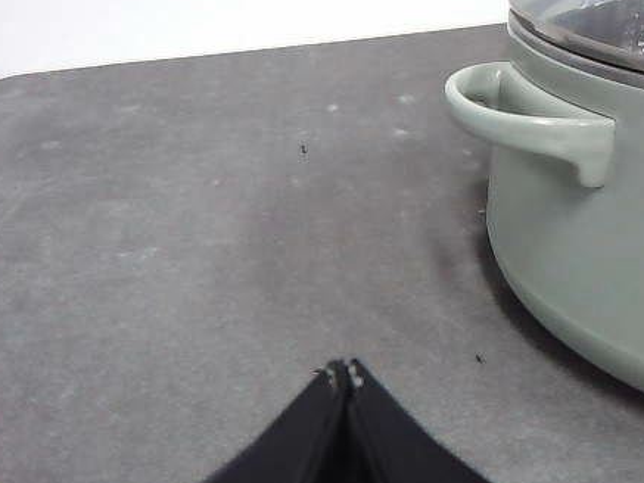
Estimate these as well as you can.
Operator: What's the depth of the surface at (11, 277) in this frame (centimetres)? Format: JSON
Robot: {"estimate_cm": 40.3}
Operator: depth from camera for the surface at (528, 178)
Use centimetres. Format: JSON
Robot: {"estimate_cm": 26.1}
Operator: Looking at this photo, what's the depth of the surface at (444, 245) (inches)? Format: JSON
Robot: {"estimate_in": 15.1}
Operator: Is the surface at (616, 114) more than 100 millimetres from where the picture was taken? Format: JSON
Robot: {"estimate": true}
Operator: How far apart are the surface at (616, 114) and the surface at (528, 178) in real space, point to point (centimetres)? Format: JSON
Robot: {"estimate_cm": 5.1}
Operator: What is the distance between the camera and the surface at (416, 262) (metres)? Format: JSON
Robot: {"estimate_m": 0.372}
